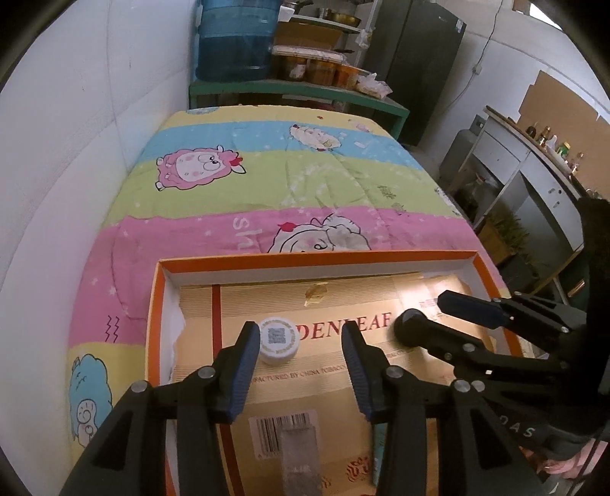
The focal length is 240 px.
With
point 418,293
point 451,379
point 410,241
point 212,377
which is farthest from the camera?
point 410,241

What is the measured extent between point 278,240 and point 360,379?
14.1 centimetres

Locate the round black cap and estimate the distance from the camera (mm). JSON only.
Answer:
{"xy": [408, 324], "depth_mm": 156}

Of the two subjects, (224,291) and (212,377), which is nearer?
(212,377)

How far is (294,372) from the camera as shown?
5.44 inches

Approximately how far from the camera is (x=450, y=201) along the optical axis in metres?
0.331

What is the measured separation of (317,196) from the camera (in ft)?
0.819

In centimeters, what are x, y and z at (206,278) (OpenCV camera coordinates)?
(-6.8, 0.9, 15.6)

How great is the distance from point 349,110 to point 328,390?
234.1 centimetres

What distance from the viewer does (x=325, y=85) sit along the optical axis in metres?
0.663

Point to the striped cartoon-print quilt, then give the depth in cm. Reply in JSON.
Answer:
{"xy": [266, 179], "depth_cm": 25.4}

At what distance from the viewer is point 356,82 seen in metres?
0.674

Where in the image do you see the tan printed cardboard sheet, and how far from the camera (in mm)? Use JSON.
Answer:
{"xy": [381, 290], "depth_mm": 189}

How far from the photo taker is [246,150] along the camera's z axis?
0.950 ft

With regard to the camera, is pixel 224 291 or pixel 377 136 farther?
pixel 377 136

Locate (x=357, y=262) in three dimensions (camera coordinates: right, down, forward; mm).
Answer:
(43, -3, 176)

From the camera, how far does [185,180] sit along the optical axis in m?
0.234

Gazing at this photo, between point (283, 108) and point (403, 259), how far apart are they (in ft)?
1.446

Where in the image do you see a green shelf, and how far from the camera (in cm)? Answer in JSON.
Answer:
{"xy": [297, 92], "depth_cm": 61.4}

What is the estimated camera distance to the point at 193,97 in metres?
0.543

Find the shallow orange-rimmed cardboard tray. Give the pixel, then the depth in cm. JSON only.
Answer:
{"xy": [316, 258], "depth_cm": 16.4}

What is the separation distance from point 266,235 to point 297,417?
147 mm
